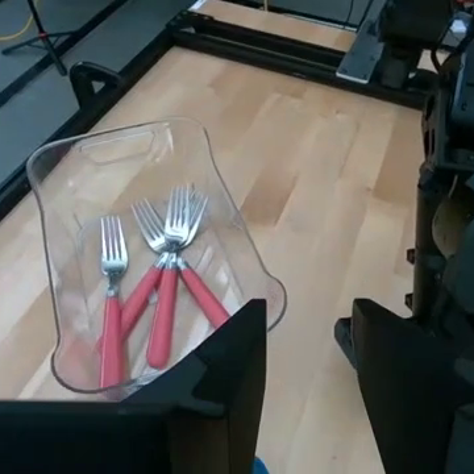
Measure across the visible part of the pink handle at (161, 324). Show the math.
Physical span ≈ 9.8 cm
Edge pixels: (157, 368), (167, 268)
Span in pixels = sqrt((167 - 157)^2 + (368 - 268)^2) = 100 px
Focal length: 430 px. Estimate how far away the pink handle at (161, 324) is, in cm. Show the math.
Depth = focal length * physical span / span in pixels = 430 * 9.8 / 100 = 42.1 cm
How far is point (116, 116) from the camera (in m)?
0.592
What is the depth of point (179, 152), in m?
0.557
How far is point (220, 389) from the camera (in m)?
0.061
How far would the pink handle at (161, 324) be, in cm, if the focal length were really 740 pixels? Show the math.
Depth = focal length * physical span / span in pixels = 740 * 9.8 / 100 = 72.5 cm
